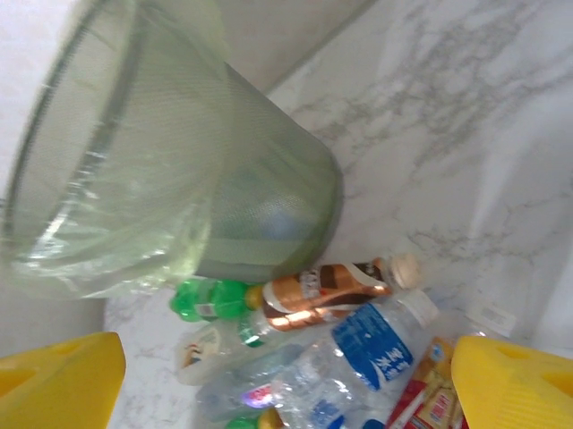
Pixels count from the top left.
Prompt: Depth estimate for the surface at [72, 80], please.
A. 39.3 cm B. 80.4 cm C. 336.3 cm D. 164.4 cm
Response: A.

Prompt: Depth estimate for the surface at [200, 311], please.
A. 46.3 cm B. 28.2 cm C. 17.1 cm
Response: A.

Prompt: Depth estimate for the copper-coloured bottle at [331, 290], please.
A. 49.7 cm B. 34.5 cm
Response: B.

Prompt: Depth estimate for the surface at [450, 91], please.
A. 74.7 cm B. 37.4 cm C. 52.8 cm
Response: B.

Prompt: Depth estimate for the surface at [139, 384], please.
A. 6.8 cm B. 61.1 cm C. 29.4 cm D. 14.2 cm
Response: B.

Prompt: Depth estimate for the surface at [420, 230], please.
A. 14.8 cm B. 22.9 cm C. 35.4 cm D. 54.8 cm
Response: C.

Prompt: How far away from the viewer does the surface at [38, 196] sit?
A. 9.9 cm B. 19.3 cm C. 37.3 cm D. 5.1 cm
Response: C.

